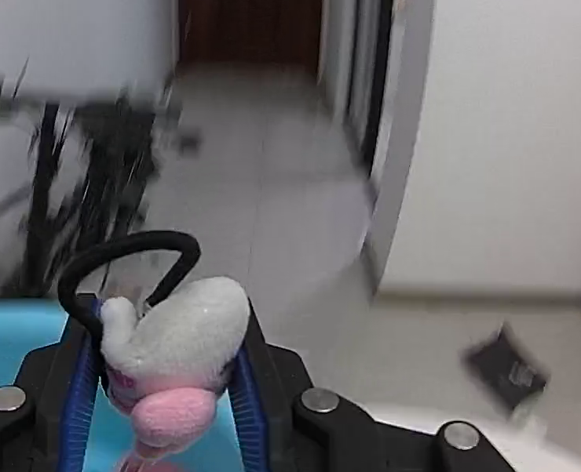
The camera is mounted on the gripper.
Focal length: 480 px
Not the pixel distance, the real one: how far is the surface at x=138, y=368 from the surface at x=175, y=164? I need it in feet. Answer in a sentence.
Answer: The segment joining the surface at x=138, y=368 and the surface at x=175, y=164 has a length of 7.9 ft.
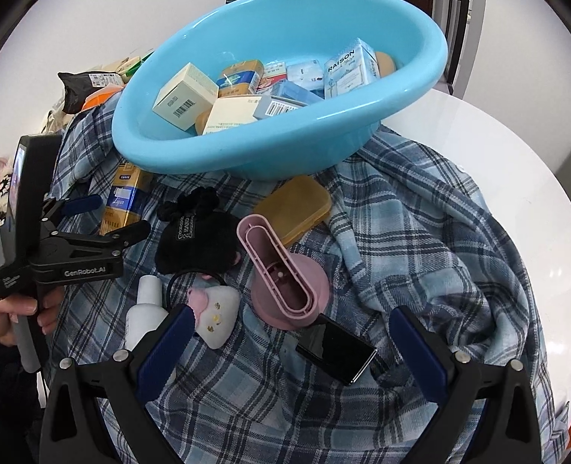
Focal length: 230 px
Not the pixel distance, the real one: how far is the surface at x=215, y=432 from the surface at x=414, y=212? I need it in feet. Answer in a sentence.
Answer: The segment joining the surface at x=215, y=432 and the surface at x=414, y=212 has a length of 0.8 ft.
